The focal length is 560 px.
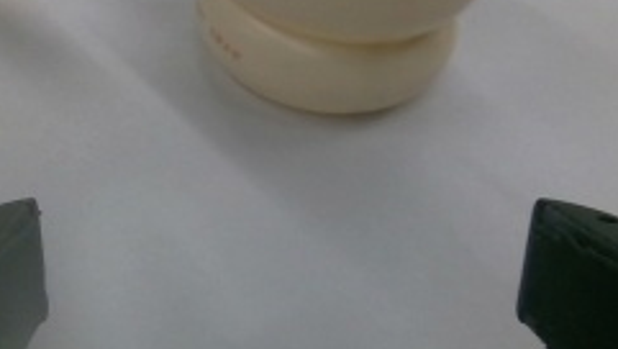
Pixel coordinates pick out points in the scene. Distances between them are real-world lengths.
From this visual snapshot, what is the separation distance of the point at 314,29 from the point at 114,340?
0.11 meters

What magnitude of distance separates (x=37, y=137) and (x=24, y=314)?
117 mm

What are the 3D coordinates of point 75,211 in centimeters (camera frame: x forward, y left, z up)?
(16.5, 7.3, -1.2)

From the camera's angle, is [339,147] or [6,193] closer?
[6,193]

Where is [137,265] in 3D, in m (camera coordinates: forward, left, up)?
(0.157, 0.050, -0.027)

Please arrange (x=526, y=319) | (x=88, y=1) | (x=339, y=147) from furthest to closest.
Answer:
(x=88, y=1)
(x=339, y=147)
(x=526, y=319)

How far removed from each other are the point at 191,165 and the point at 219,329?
0.06 m

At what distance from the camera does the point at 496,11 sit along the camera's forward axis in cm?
28.0

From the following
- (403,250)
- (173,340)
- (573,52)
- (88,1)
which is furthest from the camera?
(573,52)

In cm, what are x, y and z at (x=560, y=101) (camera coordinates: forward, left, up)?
(24.3, -10.1, 2.9)

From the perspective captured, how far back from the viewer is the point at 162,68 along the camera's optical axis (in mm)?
215

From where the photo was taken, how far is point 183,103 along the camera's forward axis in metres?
0.20

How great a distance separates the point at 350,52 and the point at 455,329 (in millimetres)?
93

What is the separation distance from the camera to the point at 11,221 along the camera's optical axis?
0.08 m

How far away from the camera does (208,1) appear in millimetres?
204

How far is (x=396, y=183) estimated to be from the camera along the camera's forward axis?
19.7 cm

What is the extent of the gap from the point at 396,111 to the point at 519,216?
0.192 feet

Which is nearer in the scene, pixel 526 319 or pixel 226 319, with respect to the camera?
pixel 526 319

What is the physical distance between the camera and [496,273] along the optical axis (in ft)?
0.59

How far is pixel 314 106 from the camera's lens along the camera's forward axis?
20.3 cm

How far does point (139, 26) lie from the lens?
9.03 inches

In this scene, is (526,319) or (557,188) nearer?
(526,319)

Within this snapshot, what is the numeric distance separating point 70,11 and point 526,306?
211 mm
